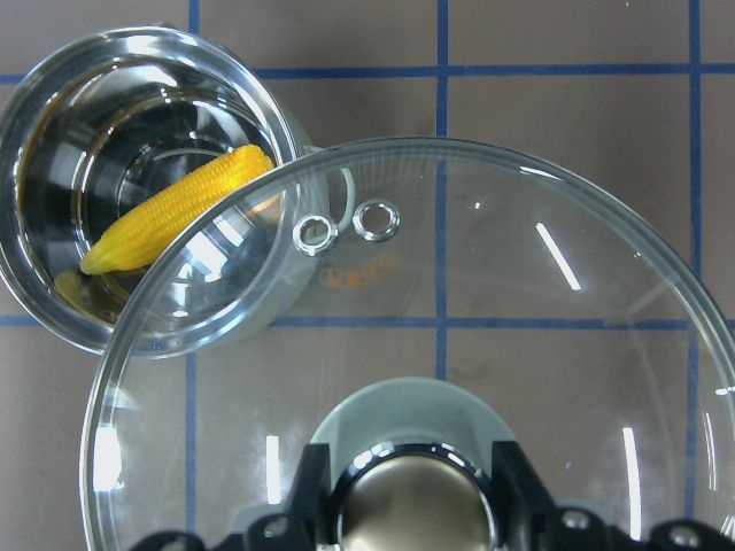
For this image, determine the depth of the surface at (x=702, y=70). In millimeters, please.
The surface at (x=702, y=70) sits about 491 millimeters away.
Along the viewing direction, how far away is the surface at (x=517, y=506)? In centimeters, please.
I'd say 12.6 centimeters.
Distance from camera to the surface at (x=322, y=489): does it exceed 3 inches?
yep
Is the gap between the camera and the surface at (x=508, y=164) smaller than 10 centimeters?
nope
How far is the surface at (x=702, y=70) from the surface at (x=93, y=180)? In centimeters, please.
The distance is about 55.9 centimeters.
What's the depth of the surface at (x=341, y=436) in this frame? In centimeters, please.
I'd say 15.3 centimeters.
